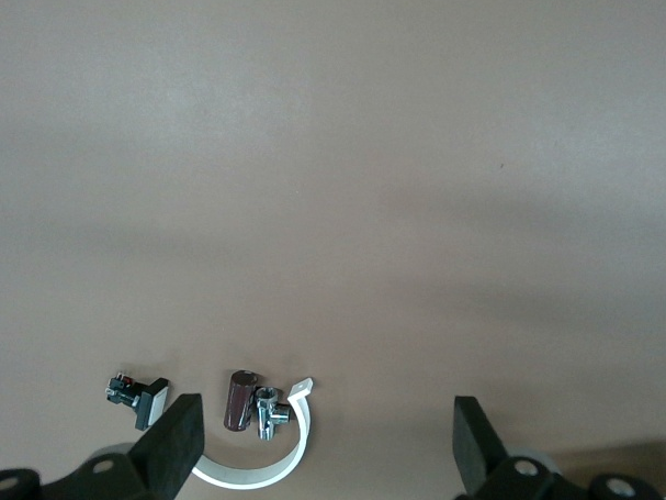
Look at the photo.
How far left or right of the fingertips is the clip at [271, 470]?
Left: 8.9 centimeters.

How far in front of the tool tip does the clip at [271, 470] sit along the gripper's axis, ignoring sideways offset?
Around 32.2 centimeters.

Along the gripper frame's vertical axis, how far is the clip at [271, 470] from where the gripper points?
Down: 22.0 centimeters.

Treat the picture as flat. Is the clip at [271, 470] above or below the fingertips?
Below.

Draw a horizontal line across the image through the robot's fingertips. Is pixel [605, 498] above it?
No.

